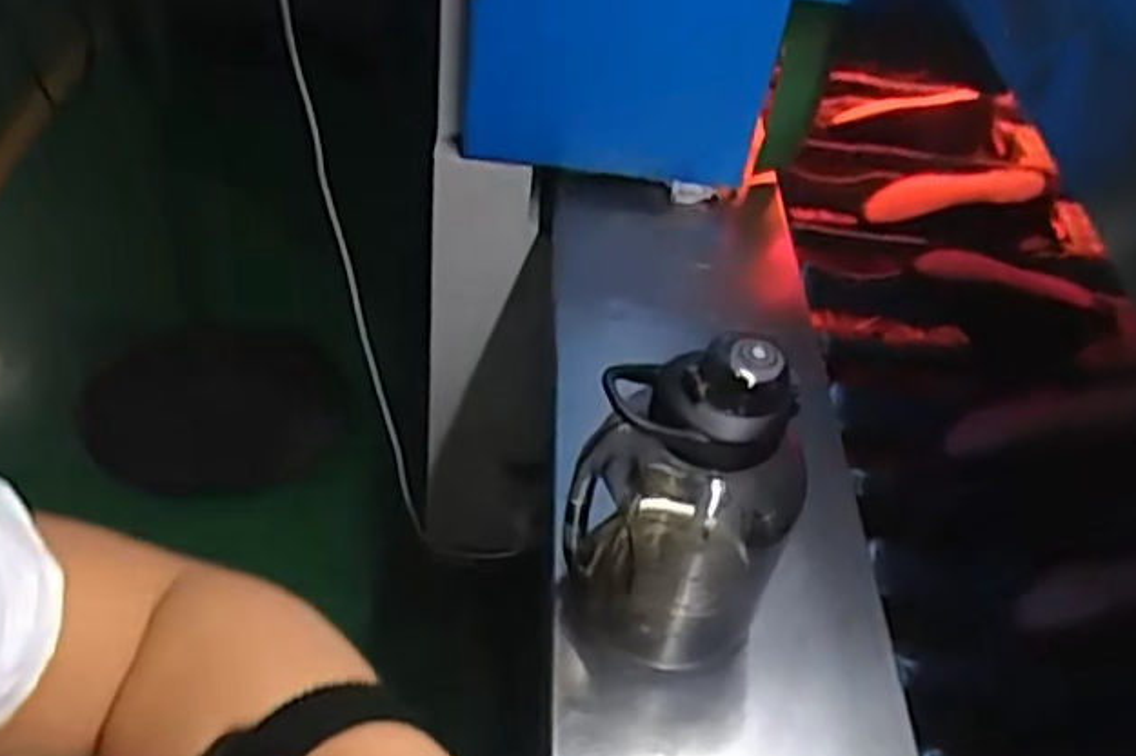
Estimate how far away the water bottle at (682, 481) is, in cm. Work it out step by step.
Edge pixels: (735, 331), (635, 665)
Real span ≈ 21.6 cm
Span in pixels = √((735 − 635)² + (665 − 331)²) = 349 px
Focal length ≈ 1040 px
Distance from the camera = focal length × real span ÷ span in pixels = 1040 × 21.6 ÷ 349 = 64.4 cm
